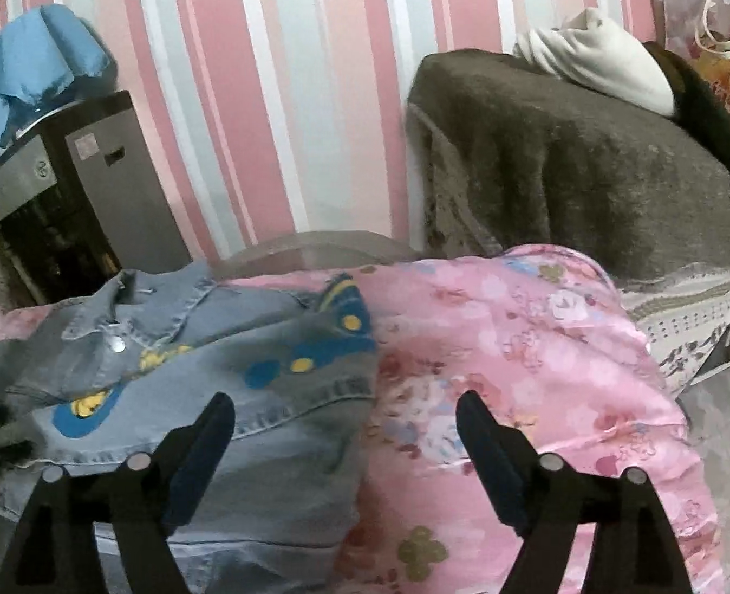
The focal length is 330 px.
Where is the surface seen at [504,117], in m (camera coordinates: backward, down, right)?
(-0.284, -0.181, 0.145)

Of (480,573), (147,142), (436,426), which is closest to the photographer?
(480,573)

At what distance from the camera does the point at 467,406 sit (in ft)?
0.33

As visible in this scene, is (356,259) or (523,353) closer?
(523,353)

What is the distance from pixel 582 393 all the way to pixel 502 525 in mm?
110

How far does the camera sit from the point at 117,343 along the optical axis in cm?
26.0

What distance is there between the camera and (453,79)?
379mm

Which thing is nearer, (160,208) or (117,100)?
(117,100)

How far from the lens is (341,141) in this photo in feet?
2.25

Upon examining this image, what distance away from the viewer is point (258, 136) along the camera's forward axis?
2.185ft

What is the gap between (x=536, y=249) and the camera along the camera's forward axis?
1.025ft

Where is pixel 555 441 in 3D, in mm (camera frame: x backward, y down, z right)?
(-171, 90, 122)

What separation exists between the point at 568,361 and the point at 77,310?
0.52 m

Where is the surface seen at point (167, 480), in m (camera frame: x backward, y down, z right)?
(-0.058, 0.042, -0.045)

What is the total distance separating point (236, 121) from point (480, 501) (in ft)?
2.57

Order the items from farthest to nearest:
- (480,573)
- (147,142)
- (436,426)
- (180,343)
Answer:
1. (147,142)
2. (180,343)
3. (436,426)
4. (480,573)

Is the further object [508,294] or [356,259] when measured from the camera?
[356,259]

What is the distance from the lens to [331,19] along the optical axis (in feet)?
1.64

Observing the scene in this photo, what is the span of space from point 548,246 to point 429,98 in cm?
32.6

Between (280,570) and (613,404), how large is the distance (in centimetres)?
23.2

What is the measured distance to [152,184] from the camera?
2.244 feet

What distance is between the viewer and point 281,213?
79.9 cm

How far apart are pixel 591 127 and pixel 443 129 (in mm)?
246
